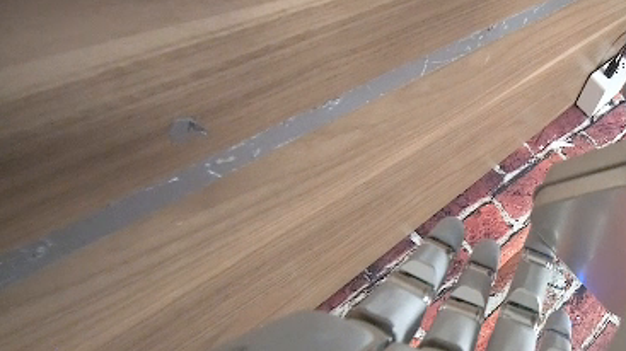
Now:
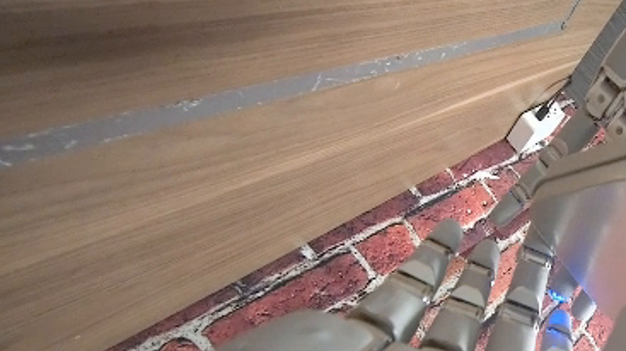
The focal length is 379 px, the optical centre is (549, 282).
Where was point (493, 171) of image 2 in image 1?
[567, 139]
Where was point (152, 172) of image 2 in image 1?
[308, 172]
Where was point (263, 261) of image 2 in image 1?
[383, 250]
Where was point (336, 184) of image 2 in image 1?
[437, 169]
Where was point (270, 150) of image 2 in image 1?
[389, 141]
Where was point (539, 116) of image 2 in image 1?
[608, 73]
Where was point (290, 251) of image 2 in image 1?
[402, 239]
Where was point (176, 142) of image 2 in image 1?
[324, 141]
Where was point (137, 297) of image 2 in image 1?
[298, 289]
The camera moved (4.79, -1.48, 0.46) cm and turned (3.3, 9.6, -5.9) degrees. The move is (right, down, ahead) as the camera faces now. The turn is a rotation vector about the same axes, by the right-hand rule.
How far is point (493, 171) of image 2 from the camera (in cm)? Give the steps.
Same point in image 1: (567, 139)
Lens distortion: small, but non-square pixels can throw off triangulation
Estimated depth ≈ 79.2 cm
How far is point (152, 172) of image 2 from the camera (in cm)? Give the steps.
Same point in image 1: (308, 172)
Lens distortion: small, but non-square pixels can throw off triangulation
Estimated depth ≈ 26.7 cm
